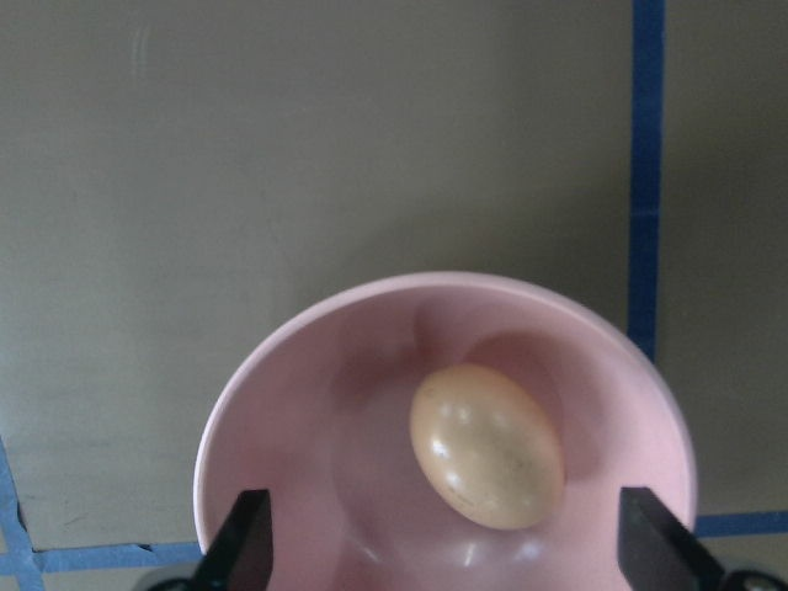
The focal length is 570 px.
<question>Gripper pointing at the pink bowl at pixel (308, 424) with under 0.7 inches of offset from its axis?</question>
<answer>no</answer>
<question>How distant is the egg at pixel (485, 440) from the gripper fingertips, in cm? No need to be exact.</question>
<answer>Close to 2 centimeters.</answer>
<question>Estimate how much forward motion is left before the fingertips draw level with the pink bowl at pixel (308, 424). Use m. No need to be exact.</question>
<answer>Around 0.03 meters to go.</answer>
